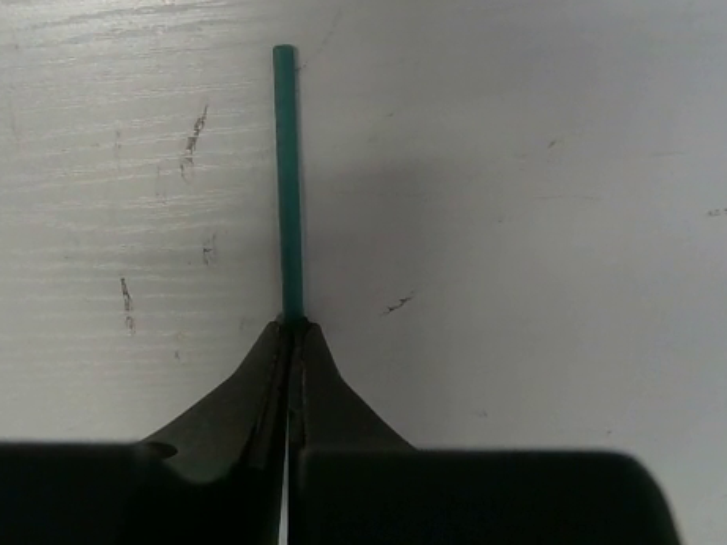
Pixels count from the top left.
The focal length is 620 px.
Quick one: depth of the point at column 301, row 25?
11.8 cm.
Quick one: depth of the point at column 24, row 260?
13.3 cm.
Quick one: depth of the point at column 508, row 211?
13.9 cm.
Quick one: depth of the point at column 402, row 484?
3.3 cm.
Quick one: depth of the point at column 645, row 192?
13.9 cm.
